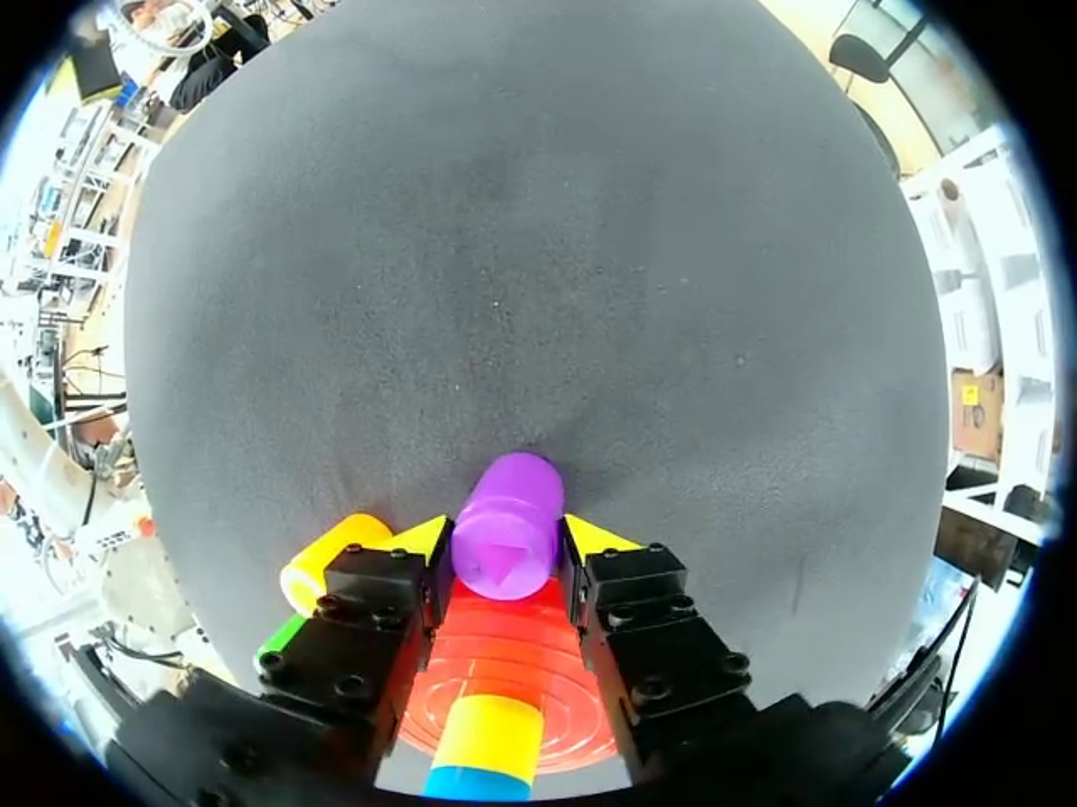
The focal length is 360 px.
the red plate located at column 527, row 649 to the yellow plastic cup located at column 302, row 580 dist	89 millimeters
